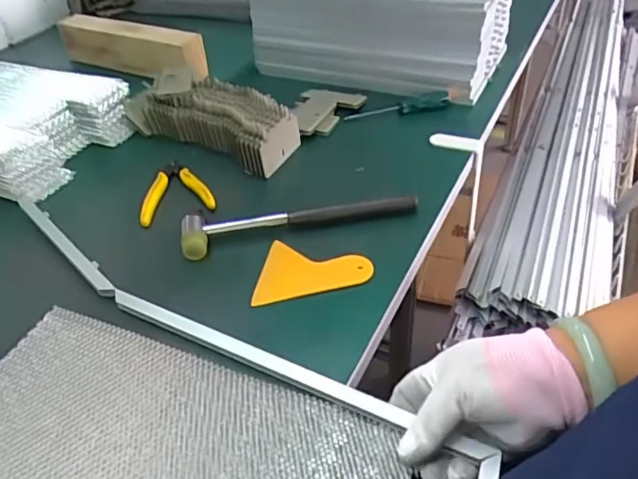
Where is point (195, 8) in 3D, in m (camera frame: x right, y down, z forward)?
(-0.251, -0.470, 1.111)

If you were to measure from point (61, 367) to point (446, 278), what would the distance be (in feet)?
3.393

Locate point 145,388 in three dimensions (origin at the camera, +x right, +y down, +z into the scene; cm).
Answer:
(-13.1, 11.2, 40.9)

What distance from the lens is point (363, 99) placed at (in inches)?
28.73

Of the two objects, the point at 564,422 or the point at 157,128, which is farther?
the point at 157,128

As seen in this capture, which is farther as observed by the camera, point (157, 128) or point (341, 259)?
point (157, 128)

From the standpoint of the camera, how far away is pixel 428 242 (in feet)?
1.761

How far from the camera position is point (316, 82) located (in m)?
0.810

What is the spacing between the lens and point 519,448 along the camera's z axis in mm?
347

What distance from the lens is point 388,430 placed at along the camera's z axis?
0.373 meters

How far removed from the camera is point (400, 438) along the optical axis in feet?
1.204

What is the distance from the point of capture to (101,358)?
433 mm

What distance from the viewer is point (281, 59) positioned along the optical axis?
31.85 inches

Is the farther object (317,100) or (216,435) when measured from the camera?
(317,100)

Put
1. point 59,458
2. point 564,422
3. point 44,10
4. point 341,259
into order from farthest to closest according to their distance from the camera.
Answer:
1. point 44,10
2. point 341,259
3. point 59,458
4. point 564,422

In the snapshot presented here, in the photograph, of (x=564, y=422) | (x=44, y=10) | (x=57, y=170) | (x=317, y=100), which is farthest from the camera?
(x=44, y=10)

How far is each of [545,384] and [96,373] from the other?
32.6 centimetres

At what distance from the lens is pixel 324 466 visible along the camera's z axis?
1.166 ft

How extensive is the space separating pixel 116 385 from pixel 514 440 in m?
0.287

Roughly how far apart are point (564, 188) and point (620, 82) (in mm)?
477

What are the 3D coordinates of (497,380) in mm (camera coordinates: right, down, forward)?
(110, 87, 336)

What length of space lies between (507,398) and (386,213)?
251 mm

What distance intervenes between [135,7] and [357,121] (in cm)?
67.4
